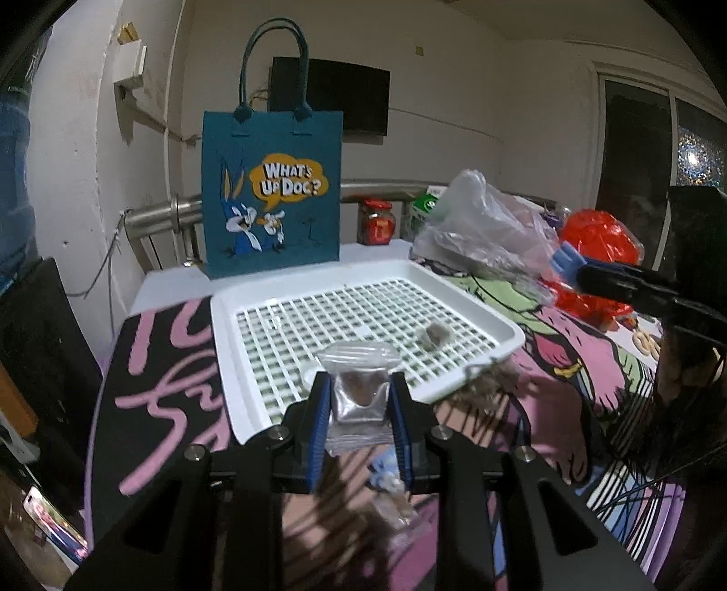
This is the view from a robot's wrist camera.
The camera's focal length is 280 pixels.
Find the distance between the surface at x=183, y=135 and the surface at x=286, y=248. I need it in m. Leave out the unit. -> 1.287
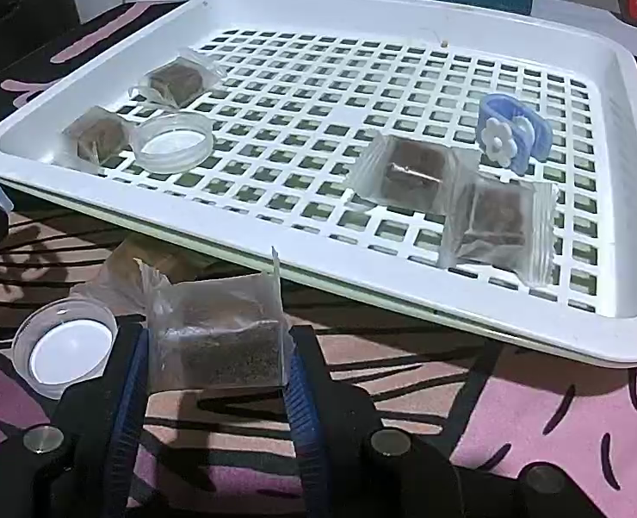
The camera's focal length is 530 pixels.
Find the distance between the surface at x=618, y=459 and the surface at x=262, y=342. I need it in m. Leave out the unit. -> 0.124
